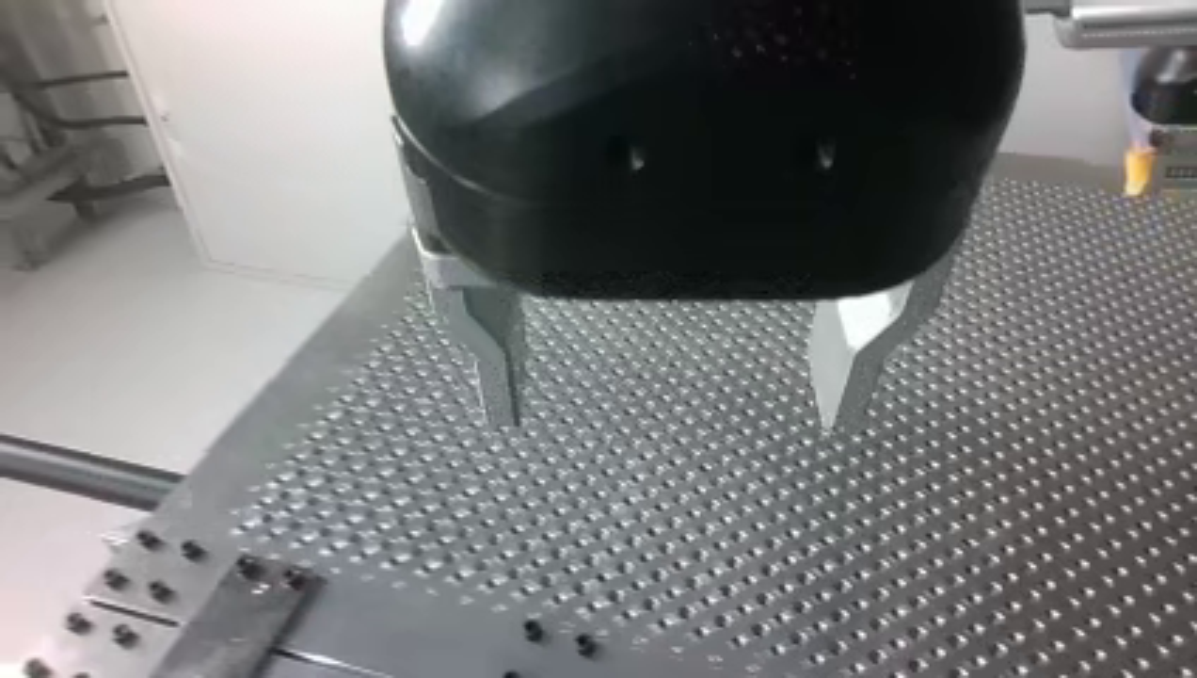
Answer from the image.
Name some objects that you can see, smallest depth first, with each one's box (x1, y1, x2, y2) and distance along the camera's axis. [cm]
1. metal pipe: [0, 435, 184, 511], 61.4 cm
2. metal pipe: [51, 172, 172, 203], 207.4 cm

